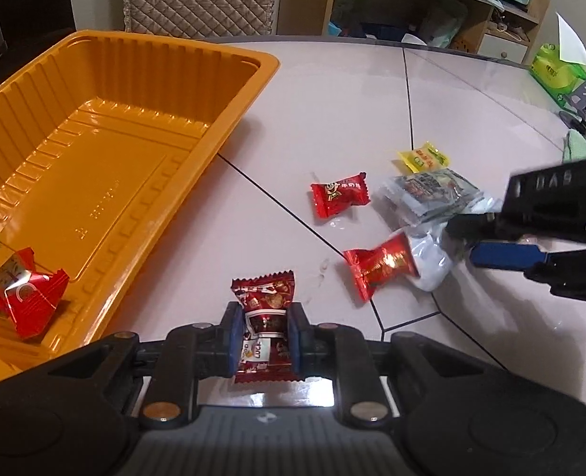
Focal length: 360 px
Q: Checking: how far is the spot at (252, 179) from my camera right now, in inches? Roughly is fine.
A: 10 in.
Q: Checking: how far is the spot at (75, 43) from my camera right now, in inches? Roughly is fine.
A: 10 in.
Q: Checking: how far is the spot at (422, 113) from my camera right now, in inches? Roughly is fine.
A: 14 in.
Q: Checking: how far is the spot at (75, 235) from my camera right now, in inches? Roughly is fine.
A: 8 in.
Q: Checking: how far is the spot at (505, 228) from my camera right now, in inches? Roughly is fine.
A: 7 in.
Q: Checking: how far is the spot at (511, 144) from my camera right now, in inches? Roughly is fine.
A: 14 in.
